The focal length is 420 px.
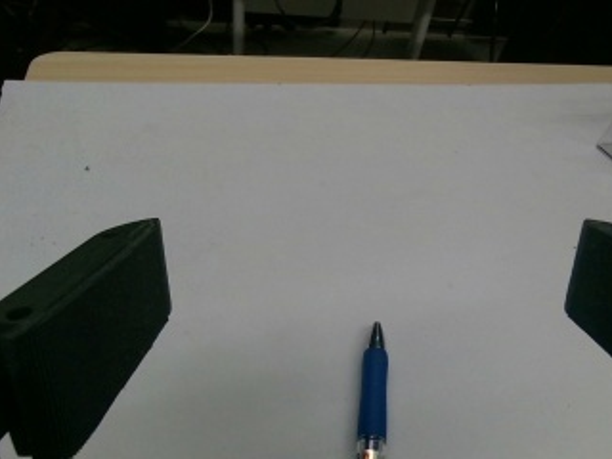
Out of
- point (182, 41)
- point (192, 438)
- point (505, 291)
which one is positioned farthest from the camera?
point (182, 41)

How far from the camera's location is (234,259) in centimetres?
22.7

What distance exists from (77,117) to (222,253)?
16.1 centimetres

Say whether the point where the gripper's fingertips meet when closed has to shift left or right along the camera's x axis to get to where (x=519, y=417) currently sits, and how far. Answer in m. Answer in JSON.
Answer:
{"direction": "right", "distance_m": 0.078}

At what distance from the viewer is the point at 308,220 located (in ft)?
0.832

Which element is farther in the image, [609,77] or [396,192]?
[609,77]

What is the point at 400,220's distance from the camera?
0.862 ft

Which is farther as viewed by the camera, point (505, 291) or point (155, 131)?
point (155, 131)

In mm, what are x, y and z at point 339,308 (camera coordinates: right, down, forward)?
(17, 40, 211)

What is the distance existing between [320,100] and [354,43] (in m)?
1.840

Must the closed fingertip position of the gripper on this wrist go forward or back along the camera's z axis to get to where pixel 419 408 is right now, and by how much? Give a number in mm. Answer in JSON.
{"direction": "forward", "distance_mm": 67}

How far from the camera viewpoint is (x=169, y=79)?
1.256 feet

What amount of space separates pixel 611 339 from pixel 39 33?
2000 millimetres

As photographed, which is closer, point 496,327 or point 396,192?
point 496,327

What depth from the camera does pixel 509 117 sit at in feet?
1.244

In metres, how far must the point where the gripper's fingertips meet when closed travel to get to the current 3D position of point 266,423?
0.098

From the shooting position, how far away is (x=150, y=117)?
1.016 ft

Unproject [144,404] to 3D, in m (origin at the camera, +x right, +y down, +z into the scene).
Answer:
(-0.064, 0.070, 0.171)

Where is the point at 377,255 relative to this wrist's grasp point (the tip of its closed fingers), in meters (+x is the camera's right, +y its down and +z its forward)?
(0.023, 0.007, 0.127)

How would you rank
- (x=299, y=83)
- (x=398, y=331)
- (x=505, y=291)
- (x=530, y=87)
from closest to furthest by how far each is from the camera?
(x=398, y=331)
(x=505, y=291)
(x=299, y=83)
(x=530, y=87)

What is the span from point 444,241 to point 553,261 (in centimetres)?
7.2

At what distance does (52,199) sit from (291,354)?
0.530 feet

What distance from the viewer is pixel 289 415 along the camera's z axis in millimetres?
172

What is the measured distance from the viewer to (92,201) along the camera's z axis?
0.804ft

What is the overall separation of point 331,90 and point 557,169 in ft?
0.669

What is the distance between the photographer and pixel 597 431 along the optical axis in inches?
7.03

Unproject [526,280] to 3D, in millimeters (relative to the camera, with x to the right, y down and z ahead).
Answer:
(133, 30, 238)
